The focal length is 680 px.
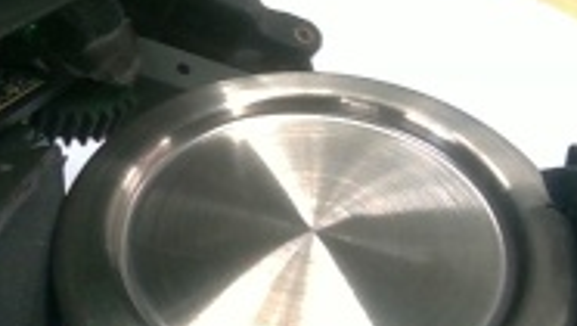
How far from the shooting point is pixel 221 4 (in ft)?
0.474

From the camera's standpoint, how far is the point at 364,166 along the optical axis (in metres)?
0.094

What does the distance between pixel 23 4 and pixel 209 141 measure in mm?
31

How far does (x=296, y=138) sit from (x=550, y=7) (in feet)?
1.581

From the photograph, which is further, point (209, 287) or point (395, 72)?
point (395, 72)

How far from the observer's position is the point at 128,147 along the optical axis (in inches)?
3.62

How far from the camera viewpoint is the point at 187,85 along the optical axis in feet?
0.435

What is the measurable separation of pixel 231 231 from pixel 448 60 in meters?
0.407

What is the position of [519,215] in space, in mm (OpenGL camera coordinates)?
(30, -7, -90)

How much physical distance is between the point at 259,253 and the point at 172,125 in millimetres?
24

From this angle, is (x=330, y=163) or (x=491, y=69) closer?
(x=330, y=163)

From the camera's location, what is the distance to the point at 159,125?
0.095 meters

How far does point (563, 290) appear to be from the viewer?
3.22 inches

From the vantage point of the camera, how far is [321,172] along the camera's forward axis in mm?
93

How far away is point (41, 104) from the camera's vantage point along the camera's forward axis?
115mm

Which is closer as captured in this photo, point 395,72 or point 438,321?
point 438,321

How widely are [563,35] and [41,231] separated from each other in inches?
19.04

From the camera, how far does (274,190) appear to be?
90 mm

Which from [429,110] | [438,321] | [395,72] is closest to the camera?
[438,321]

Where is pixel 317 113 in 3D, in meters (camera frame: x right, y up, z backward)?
(0.004, 0.007, -0.101)

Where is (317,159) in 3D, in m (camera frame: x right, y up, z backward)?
(0.004, 0.000, -0.095)

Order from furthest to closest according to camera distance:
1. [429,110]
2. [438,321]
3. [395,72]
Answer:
[395,72] → [429,110] → [438,321]

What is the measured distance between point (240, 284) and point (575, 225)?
0.146 ft
